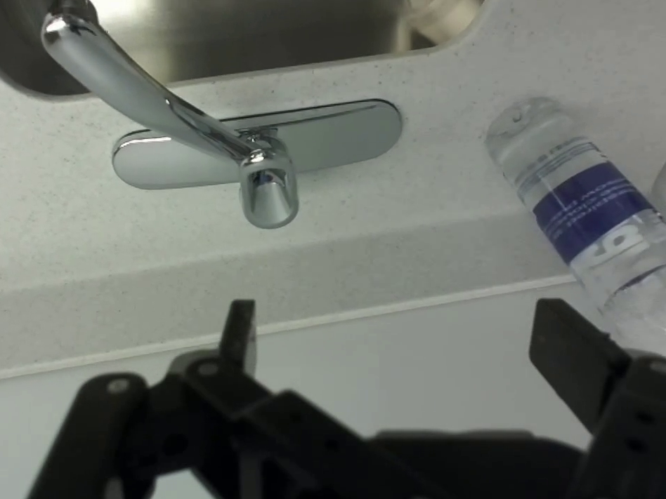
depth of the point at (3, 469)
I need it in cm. 41.8
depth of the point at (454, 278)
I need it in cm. 54.1
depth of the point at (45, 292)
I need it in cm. 52.2
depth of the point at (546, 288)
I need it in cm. 54.9
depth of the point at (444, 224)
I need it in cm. 58.9
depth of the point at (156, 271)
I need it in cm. 54.0
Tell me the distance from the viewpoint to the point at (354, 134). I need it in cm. 46.2
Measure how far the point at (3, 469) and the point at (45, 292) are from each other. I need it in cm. 17.8
